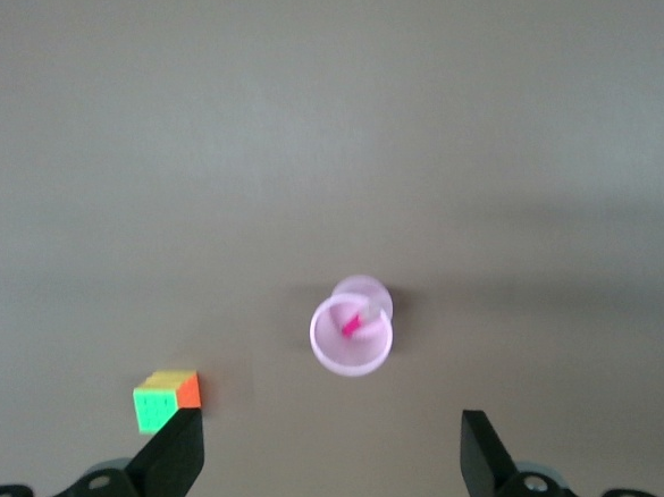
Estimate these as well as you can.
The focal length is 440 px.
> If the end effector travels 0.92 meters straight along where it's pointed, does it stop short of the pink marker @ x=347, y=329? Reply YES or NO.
NO
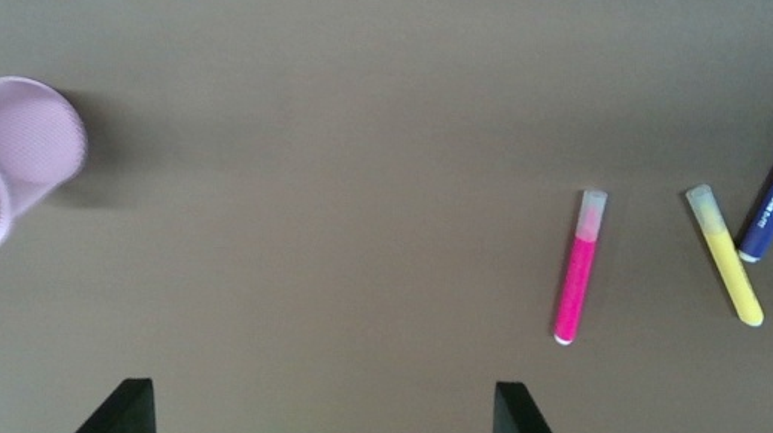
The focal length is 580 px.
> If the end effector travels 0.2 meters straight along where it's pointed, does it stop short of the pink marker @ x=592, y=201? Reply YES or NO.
YES
